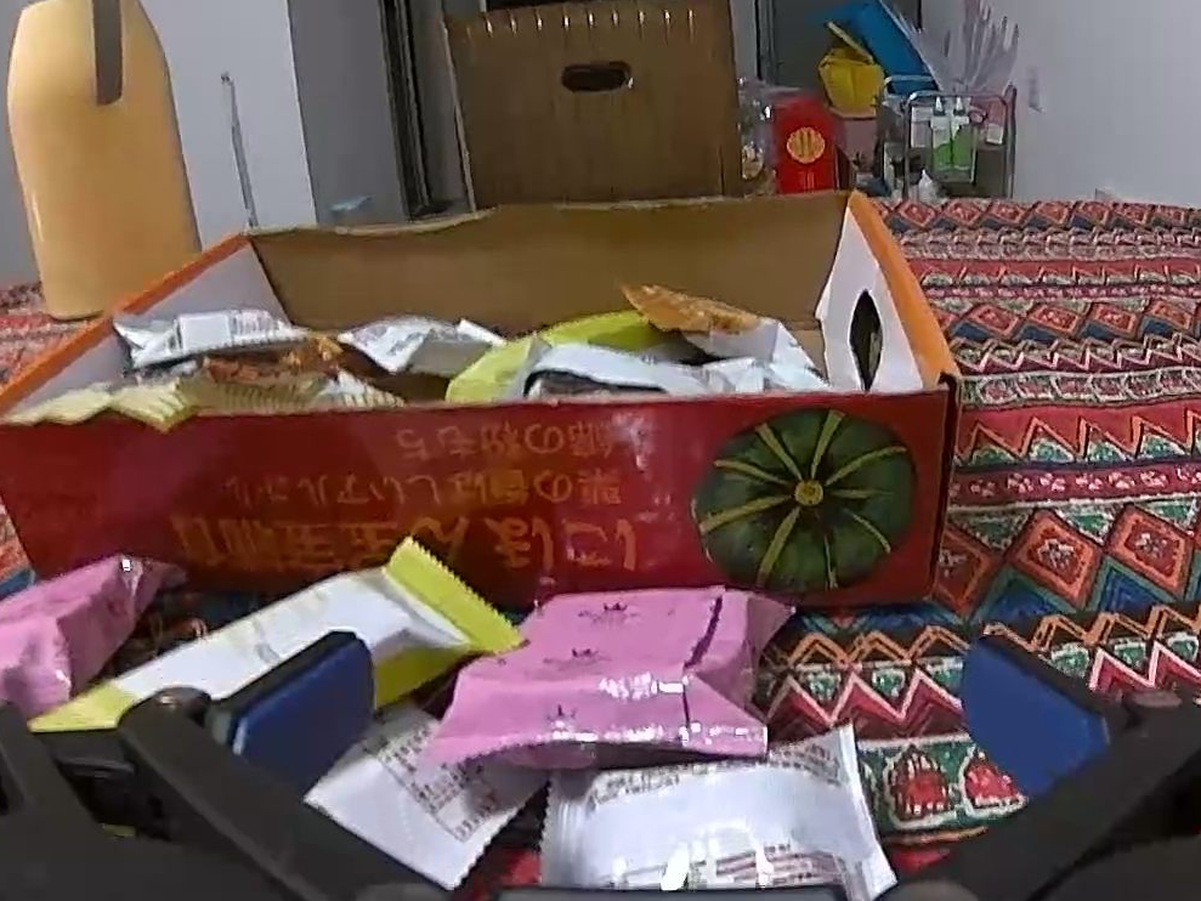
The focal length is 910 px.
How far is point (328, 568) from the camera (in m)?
0.259
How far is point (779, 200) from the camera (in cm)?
41.7
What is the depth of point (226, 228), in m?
2.724
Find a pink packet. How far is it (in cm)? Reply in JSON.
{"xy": [657, 673], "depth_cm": 18.9}
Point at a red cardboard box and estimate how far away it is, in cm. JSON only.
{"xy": [799, 497], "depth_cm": 23.2}
